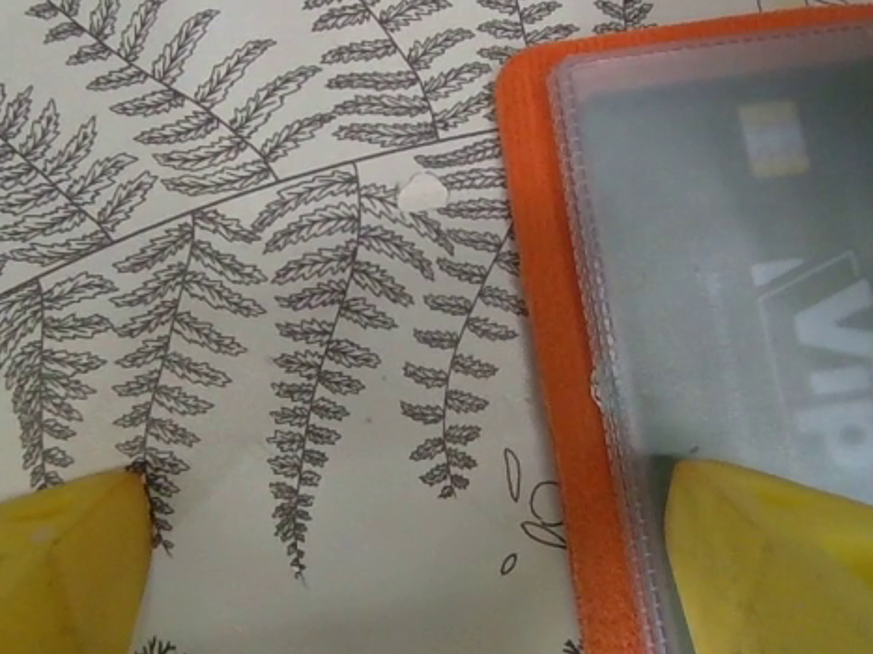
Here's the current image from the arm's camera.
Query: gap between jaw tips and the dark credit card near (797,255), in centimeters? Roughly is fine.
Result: Approximately 6 centimeters.
